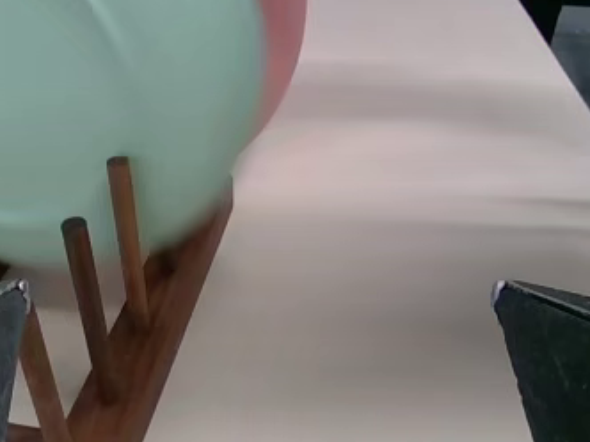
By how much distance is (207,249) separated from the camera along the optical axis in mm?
330

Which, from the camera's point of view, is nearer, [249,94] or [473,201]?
[249,94]

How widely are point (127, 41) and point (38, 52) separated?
0.103 ft

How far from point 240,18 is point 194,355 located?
0.451 feet

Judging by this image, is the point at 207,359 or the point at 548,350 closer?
the point at 548,350

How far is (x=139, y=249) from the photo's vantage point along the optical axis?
25.5 centimetres

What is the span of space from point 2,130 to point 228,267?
0.13 meters

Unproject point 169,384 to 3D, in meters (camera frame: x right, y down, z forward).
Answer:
(-0.050, 0.066, 0.275)

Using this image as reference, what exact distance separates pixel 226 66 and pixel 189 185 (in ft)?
0.15

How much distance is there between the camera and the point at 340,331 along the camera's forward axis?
11.87 inches

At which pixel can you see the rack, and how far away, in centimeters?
(116,430), 23.6 centimeters

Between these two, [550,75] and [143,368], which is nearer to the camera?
[143,368]

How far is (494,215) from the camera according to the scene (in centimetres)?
37.4

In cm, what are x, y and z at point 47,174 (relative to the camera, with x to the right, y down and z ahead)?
(-9.0, -1.7, 24.8)

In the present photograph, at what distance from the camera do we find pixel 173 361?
28.5 cm

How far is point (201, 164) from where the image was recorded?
25.2cm

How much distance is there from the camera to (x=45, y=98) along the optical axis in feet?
0.75

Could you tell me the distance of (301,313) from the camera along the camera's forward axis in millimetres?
310
